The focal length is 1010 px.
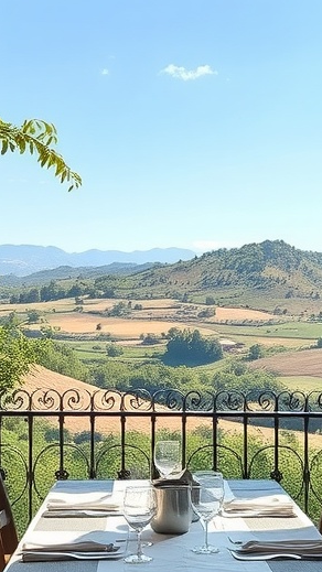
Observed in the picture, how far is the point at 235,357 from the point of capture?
7.97 m

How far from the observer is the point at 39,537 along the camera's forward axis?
2.91 meters

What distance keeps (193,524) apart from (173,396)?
1.89 metres

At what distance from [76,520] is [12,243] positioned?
6.53m

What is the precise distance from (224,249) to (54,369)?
2.17 meters

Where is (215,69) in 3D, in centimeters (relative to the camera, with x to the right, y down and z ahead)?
(59, -231, 1098)

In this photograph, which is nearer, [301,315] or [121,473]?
[121,473]

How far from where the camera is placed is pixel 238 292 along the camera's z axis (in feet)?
27.2

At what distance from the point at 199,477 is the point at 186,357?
16.1ft

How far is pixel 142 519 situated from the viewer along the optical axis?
2745 millimetres

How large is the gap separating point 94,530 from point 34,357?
2.15 meters

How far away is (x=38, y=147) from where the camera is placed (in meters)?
5.36

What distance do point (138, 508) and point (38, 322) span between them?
523 centimetres

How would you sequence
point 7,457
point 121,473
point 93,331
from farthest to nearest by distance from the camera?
1. point 93,331
2. point 7,457
3. point 121,473

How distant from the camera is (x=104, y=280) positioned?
8.51 metres

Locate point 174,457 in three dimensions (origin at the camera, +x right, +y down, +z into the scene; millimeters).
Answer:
(48, 598, 3462)

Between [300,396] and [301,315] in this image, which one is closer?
[300,396]

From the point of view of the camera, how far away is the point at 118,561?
2.65 metres

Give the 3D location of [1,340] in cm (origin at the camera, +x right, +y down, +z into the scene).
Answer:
(-80, 27, 504)

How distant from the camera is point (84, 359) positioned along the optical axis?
7520mm

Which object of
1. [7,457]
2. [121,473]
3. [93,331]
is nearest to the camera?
[121,473]

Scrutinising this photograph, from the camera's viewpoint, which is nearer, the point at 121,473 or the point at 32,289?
the point at 121,473

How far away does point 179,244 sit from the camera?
9.94 meters
